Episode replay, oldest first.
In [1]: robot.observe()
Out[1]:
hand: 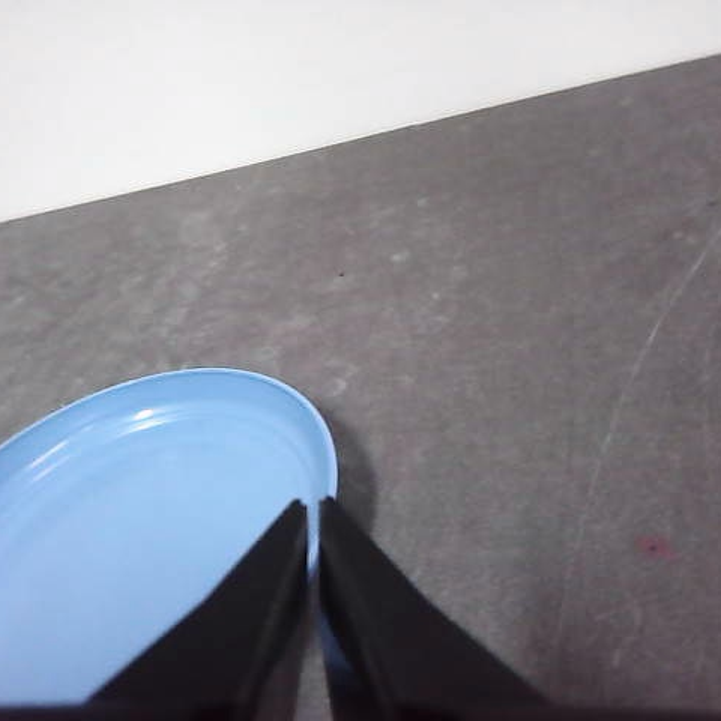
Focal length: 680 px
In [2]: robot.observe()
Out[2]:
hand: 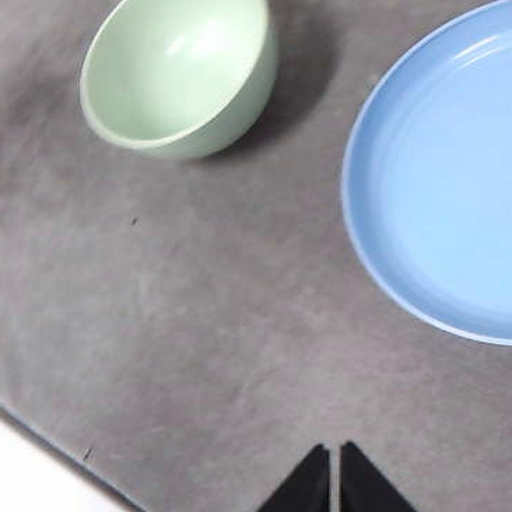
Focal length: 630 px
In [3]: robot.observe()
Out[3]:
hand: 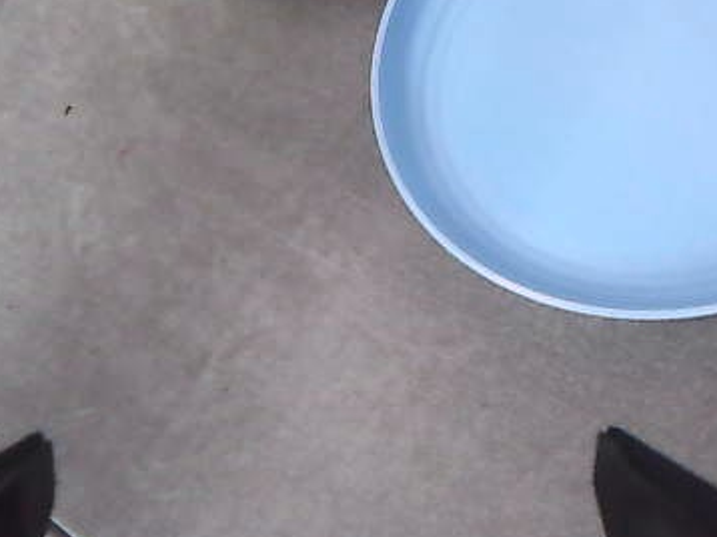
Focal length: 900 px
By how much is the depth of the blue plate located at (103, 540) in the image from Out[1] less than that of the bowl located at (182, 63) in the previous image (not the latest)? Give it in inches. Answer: 5.6
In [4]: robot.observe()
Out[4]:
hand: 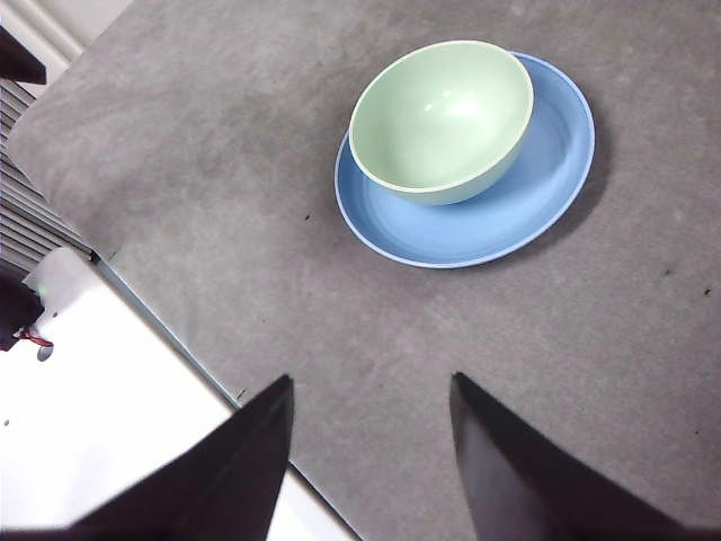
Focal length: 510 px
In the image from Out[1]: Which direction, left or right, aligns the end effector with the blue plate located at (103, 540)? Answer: left
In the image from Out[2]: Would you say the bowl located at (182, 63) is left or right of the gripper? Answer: left
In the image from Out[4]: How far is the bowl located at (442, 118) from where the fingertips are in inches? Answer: 13.3
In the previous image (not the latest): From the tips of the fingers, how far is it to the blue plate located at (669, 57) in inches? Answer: 10.6
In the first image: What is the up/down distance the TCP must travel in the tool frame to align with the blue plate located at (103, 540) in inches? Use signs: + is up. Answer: -4.6
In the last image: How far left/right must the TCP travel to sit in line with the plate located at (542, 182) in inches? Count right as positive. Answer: +5.0
